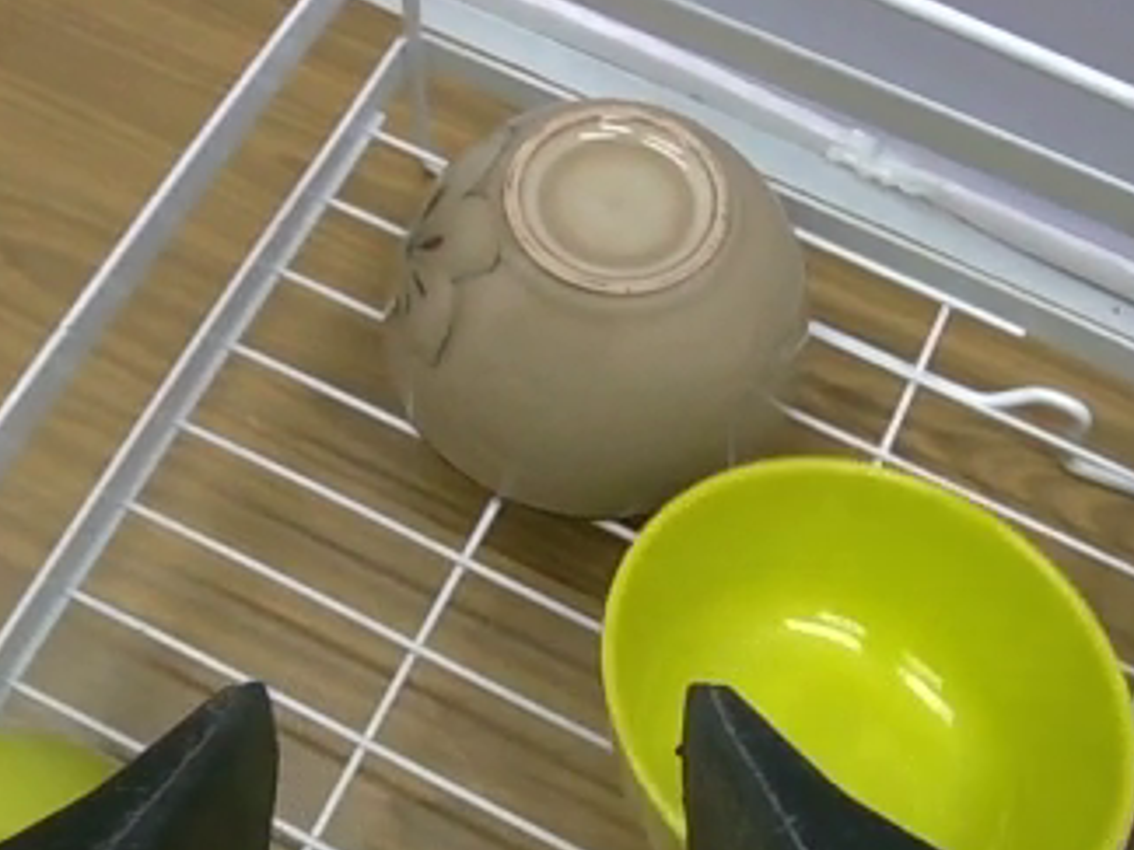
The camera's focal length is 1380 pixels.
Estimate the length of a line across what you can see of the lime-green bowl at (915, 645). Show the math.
True size ≈ 11.2 cm
Edge pixels: (602, 636), (1133, 711)
Size in pixels = √((1133 − 602)² + (711 − 636)²) = 536 px
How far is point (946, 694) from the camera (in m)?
0.32
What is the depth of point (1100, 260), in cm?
44.6
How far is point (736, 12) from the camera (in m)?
0.44
